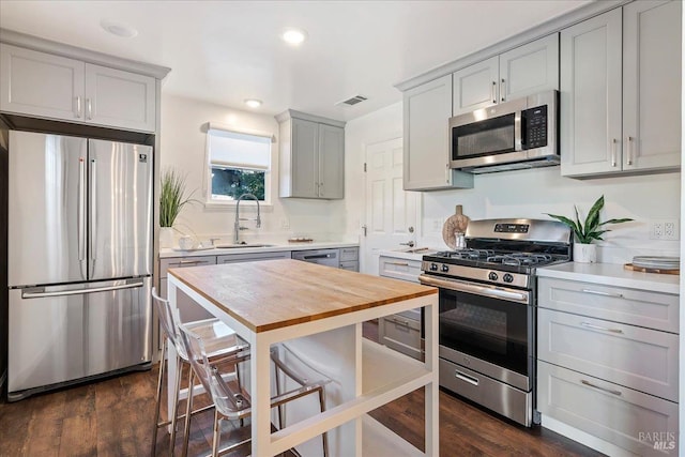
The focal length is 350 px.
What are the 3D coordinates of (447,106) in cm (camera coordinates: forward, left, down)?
(287, -87, -100)

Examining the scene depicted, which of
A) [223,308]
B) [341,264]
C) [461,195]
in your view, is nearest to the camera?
[223,308]

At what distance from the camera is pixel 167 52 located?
2.64 m

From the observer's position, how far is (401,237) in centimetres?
380

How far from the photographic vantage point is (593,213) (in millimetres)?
2262

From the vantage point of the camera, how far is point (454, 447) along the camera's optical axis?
72.0 inches

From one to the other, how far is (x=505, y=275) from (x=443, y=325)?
23.4 inches

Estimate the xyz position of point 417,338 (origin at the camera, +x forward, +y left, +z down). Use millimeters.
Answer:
(2770, -599, 875)

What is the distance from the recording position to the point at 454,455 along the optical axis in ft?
5.81

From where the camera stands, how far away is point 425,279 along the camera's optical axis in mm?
2559

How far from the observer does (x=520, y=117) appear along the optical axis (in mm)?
2363

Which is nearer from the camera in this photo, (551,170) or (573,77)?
(573,77)

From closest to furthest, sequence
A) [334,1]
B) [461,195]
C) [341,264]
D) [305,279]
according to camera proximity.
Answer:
[305,279], [334,1], [461,195], [341,264]

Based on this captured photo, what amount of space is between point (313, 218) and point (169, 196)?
6.23 feet

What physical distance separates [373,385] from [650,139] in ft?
6.50

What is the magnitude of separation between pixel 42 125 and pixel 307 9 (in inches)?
92.7

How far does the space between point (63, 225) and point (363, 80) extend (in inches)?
104

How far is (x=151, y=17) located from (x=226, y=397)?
90.0 inches

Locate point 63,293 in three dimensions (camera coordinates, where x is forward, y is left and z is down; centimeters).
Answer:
(245, 196, 46)

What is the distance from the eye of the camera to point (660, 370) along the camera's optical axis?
1593 millimetres

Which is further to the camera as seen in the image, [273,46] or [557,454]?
[273,46]

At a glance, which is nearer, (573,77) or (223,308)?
(223,308)

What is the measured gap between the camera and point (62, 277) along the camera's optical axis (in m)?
2.45
